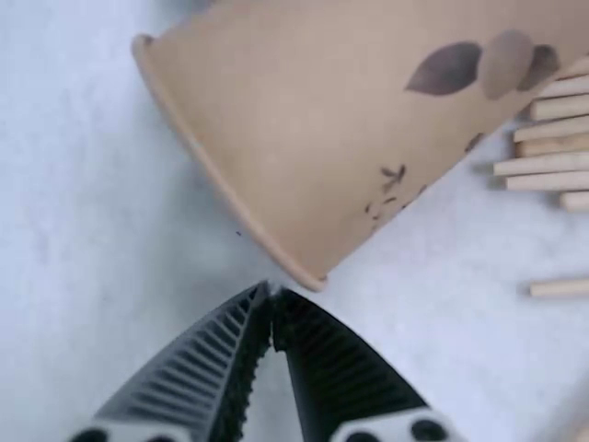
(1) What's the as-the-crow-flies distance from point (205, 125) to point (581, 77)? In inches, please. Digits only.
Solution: 3.9
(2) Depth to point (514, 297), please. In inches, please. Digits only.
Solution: 4.6
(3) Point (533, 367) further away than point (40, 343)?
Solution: No.
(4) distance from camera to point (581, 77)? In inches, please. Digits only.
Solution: 4.2
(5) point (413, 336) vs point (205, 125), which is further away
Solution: point (413, 336)
